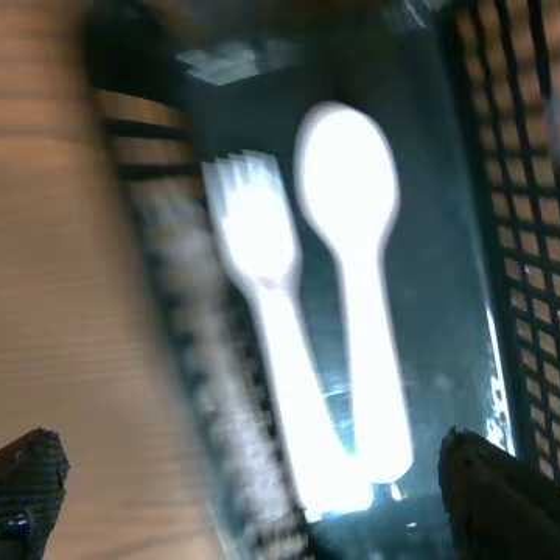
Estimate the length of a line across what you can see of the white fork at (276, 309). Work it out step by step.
Real size ≈ 16.9 cm
Edges: (233, 157), (335, 510)
Size in pixels = √((335 − 233)² + (510 − 157)²) = 367 px
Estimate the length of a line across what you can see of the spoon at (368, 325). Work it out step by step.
Real size ≈ 16.9 cm
Edges: (334, 103), (392, 481)
Size in pixels = √((392 − 334)² + (481 − 103)²) = 382 px
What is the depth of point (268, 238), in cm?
21.3
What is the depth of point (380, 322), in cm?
21.6
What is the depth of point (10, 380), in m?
0.237
